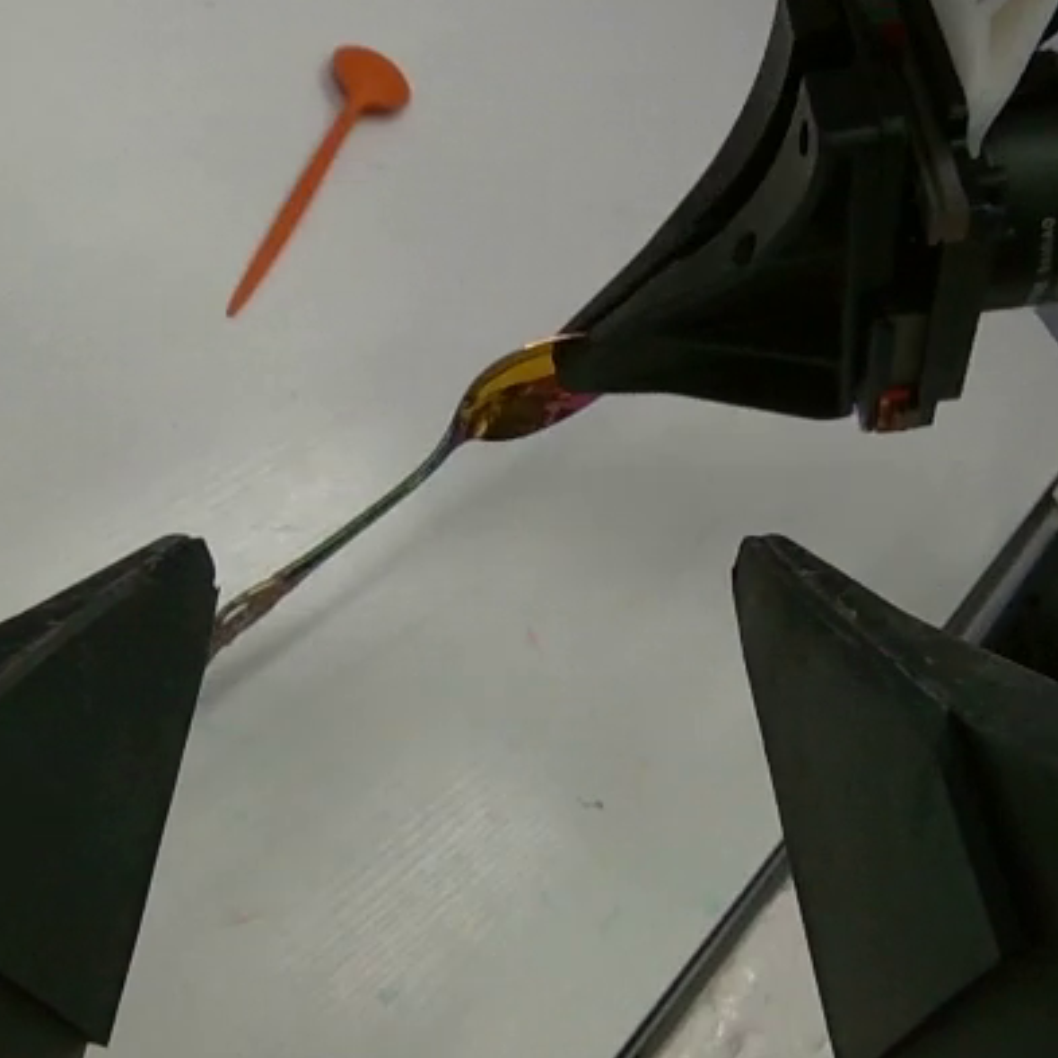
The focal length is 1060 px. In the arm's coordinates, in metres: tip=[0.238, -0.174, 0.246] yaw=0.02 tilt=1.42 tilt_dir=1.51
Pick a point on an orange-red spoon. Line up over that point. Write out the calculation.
Orange-red spoon: at (321, 168)
Going straight down, the gripper lands at: (146, 811)
Gap right in the picture: about 0.029 m
Gap up in the picture: about 0.273 m
Picture right, in the arm's axes = (cos(yaw), sin(yaw)) = (cos(0.02), sin(0.02)) = (1.000, 0.020)
Picture up, in the arm's axes = (-sin(yaw), cos(yaw)) = (-0.020, 1.000)
Move = gap right * picture right + gap up * picture up = 0.029 * (1.000, 0.020) + 0.273 * (-0.020, 1.000) = (0.024, 0.274) m
Target = tip + move = (0.238, -0.174) + (0.024, 0.274) = (0.262, 0.100) m
Distance to move = sqrt(0.024^2 + 0.274^2) = 0.275 m
Lined up before moving (within 0.02 m)? 0.275 >= 0.02, so no
